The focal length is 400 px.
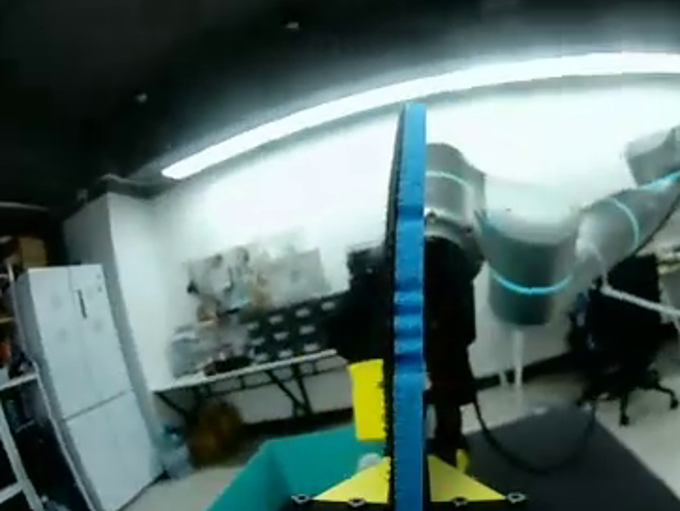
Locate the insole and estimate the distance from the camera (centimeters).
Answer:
(408, 412), 8.5 centimeters

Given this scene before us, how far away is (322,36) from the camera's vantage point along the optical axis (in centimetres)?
292.4

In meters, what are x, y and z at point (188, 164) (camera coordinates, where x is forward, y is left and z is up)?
(3.139, 1.292, 0.787)

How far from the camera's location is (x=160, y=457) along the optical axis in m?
2.763

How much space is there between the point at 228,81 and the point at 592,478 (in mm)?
3503

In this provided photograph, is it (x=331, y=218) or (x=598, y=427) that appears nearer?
(x=598, y=427)

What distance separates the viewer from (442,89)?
2.845 m

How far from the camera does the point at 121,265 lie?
10.232 ft

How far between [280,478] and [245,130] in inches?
106.30

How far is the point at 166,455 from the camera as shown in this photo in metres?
2.737

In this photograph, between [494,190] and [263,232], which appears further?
[263,232]

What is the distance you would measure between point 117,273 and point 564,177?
12.578 feet

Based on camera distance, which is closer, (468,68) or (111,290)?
(468,68)

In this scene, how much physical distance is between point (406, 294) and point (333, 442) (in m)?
0.665

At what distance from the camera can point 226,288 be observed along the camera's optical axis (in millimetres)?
3469

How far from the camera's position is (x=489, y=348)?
2.974 metres

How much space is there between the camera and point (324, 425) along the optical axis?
10.509ft

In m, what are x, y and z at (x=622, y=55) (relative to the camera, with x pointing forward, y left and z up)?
(2.296, -2.124, 1.736)
